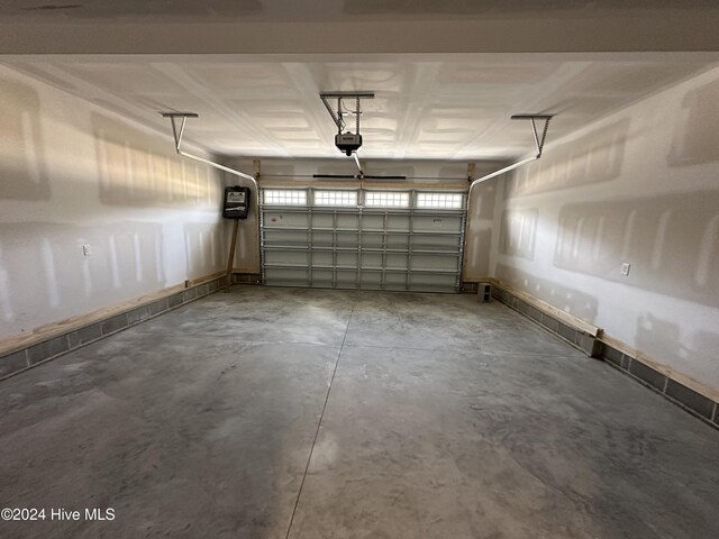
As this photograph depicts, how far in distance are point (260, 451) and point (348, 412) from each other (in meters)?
0.69

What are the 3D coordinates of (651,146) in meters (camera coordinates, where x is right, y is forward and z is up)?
(2.74, 2.84, 1.16)

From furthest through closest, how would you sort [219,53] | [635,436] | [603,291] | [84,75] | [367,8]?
[603,291]
[84,75]
[635,436]
[219,53]
[367,8]

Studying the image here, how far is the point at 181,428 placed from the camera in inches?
82.4

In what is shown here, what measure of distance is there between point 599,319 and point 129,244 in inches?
234

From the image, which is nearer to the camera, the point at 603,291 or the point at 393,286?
the point at 603,291

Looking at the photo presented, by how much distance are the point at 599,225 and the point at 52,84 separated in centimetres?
596

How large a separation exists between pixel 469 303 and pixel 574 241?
2303 millimetres

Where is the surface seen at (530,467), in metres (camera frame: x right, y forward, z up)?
(1.04, 1.83, -1.20)

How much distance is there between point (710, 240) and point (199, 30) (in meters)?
3.75

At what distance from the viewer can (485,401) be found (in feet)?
8.29

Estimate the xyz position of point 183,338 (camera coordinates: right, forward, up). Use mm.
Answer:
(-2168, 3721, -852)

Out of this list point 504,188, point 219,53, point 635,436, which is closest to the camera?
point 219,53

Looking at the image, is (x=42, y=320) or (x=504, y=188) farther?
(x=504, y=188)

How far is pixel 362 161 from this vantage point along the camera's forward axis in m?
6.51

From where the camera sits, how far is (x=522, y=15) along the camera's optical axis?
53.4 inches

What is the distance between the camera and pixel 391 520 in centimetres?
146

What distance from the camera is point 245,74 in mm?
2643

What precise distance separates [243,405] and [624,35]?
3209 millimetres

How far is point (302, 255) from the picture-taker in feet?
23.0

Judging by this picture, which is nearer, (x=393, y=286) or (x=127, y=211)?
(x=127, y=211)

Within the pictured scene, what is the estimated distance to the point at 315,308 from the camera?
532 centimetres

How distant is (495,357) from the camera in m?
3.40
